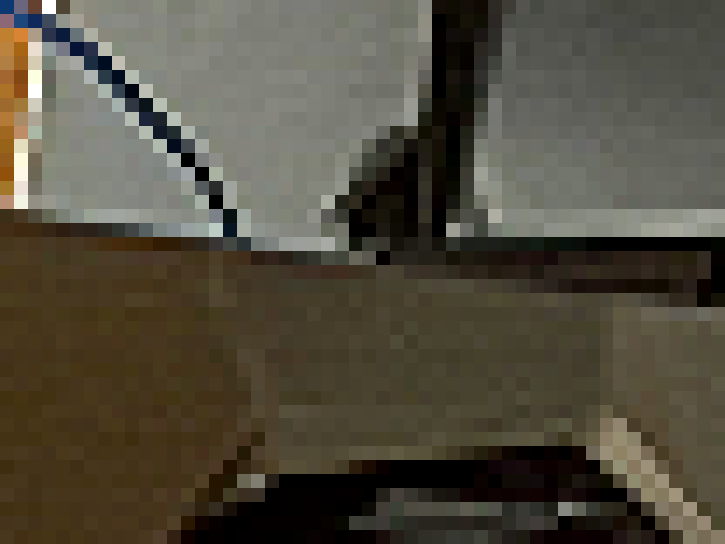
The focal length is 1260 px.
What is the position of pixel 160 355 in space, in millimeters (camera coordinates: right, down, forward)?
(-22, 9, 145)

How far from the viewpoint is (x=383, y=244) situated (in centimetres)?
49.0

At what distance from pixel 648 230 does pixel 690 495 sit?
198mm

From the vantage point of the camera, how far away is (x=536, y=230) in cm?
49.1

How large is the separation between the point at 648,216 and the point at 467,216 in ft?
0.26

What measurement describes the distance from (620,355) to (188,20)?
14.67 inches

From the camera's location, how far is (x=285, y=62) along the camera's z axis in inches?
21.55

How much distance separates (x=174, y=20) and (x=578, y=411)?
0.39m

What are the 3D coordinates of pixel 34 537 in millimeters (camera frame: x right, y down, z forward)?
(-32, 27, 133)

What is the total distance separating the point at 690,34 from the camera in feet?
1.56

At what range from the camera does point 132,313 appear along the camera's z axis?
0.465ft

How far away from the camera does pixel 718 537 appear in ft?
0.94

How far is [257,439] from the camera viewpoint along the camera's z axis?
164mm

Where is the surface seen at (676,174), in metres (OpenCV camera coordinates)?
(0.118, -0.037, 0.463)

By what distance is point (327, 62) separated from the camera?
53.5 cm

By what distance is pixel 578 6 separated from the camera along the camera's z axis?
511 millimetres
